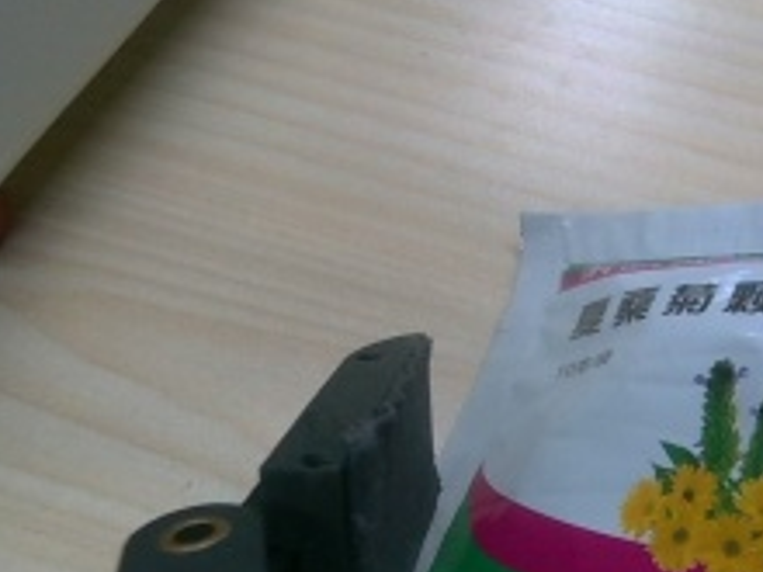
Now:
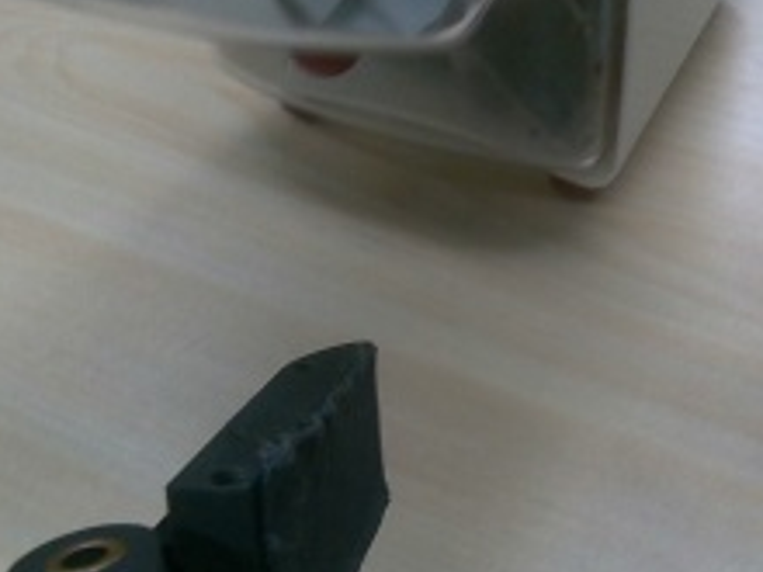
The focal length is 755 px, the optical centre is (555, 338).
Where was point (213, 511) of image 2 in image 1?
on the gripper
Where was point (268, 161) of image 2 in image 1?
out of view
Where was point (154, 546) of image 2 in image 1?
on the gripper
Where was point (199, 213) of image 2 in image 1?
out of view
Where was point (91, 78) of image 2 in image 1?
out of view
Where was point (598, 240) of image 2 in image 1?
out of view
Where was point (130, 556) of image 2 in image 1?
on the gripper
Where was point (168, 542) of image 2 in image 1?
on the gripper
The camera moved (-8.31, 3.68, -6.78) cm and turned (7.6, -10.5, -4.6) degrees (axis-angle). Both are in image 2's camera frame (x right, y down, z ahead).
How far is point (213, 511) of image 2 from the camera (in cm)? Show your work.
Same point in image 1: it moves with the camera, so can't triangulate
Depth by eye ≈ 6.6 cm
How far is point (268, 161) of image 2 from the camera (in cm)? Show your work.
Same point in image 1: out of view, so can't triangulate
Depth by eye ≈ 22.5 cm
